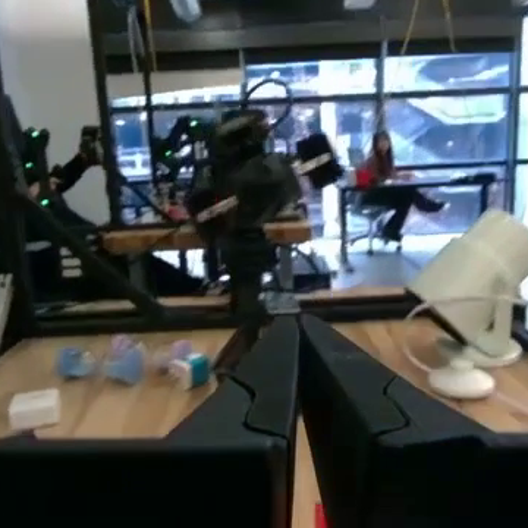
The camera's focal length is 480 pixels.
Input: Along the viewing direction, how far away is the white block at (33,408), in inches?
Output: about 19.3 in
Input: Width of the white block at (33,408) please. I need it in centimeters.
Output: about 4.8 cm
